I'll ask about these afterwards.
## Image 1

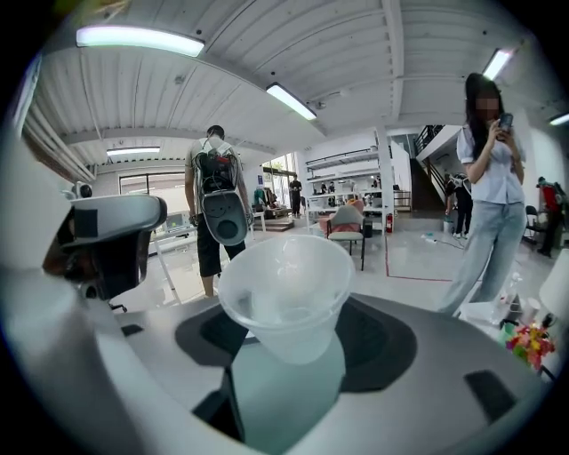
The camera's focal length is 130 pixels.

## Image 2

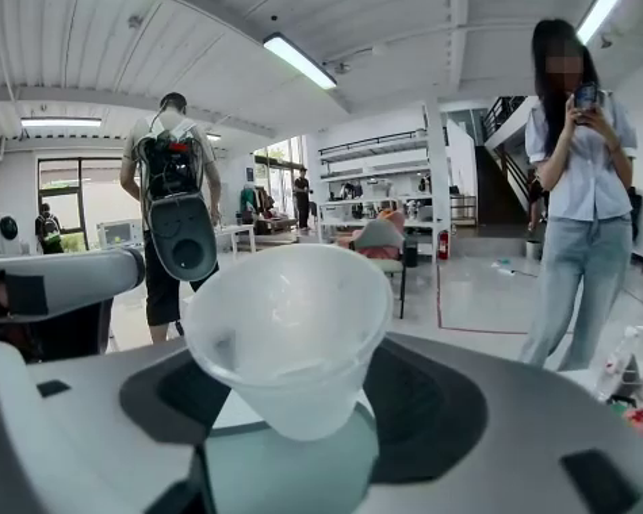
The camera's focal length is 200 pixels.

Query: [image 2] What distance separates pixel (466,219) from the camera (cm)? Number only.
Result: 442
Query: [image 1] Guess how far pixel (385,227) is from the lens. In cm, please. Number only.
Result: 283
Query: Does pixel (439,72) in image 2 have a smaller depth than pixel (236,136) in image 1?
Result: Yes.
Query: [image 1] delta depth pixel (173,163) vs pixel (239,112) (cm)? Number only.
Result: 119
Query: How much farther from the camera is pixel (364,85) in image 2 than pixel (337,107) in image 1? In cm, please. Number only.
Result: 42
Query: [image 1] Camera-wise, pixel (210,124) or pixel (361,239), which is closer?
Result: pixel (361,239)
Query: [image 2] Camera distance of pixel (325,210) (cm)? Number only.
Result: 364
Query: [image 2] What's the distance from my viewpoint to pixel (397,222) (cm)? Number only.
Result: 200
